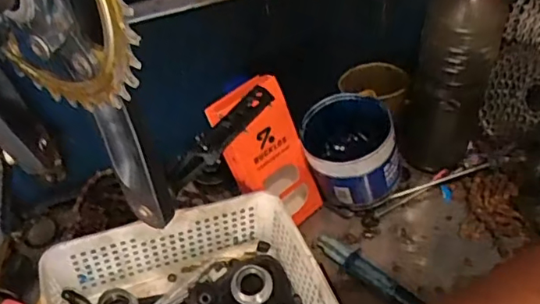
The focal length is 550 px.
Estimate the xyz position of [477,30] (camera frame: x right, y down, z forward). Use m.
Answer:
(0.195, -0.114, 0.511)

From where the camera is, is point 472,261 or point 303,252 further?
point 472,261

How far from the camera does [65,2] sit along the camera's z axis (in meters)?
0.23

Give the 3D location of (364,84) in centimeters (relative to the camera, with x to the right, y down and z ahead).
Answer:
(11.5, -8.2, 66.6)

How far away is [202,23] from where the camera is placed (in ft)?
1.79

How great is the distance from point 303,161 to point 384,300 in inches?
6.81

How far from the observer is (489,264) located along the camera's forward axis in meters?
0.60

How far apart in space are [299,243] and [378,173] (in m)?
0.12

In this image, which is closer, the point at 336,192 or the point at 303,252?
the point at 303,252

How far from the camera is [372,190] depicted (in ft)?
2.01

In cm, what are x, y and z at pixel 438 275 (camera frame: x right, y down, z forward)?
(18.2, 13.4, 59.1)

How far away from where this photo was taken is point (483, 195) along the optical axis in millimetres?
646

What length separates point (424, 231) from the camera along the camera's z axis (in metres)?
0.63

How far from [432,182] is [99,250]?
386 millimetres

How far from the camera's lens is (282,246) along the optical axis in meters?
0.60

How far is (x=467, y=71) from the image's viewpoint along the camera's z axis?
1.791ft

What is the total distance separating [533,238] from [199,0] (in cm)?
44.1

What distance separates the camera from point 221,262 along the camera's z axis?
0.61 m

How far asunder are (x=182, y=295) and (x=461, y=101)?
1.172ft

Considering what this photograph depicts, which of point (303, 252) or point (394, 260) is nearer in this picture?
point (303, 252)

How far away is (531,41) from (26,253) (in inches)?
26.43
